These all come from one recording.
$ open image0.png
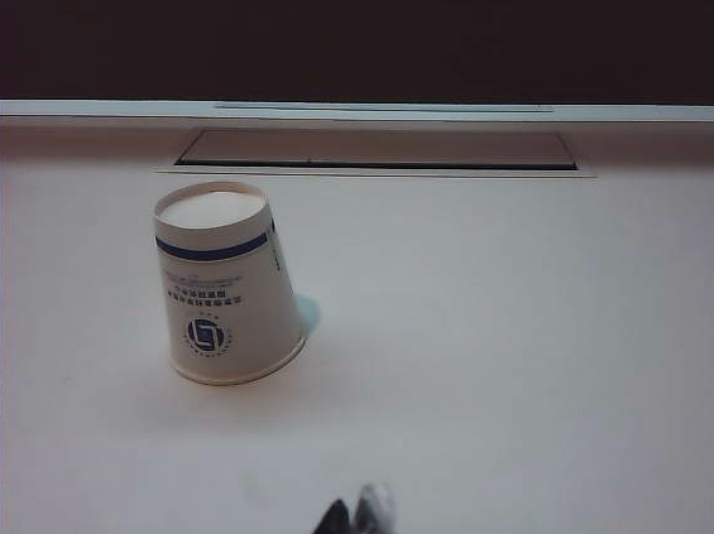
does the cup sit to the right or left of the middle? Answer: left
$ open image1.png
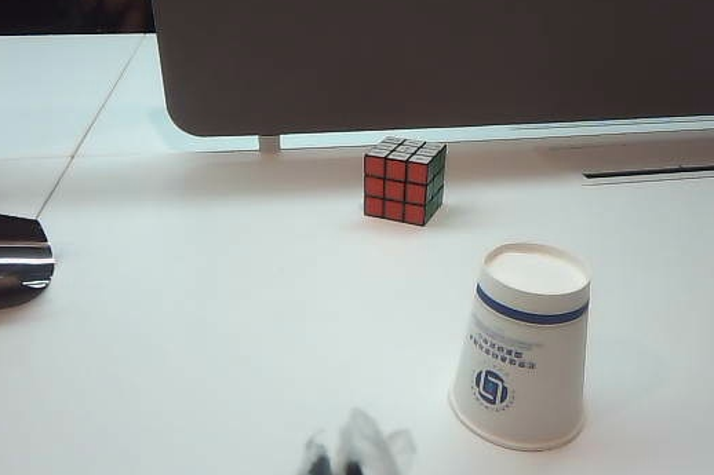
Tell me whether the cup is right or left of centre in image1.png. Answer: right
